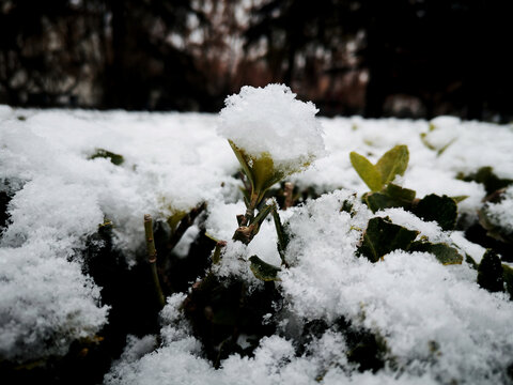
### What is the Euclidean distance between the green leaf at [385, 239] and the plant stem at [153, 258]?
148mm.

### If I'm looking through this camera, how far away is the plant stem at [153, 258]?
225mm.

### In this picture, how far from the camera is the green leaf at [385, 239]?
215mm.

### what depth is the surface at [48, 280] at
194mm.

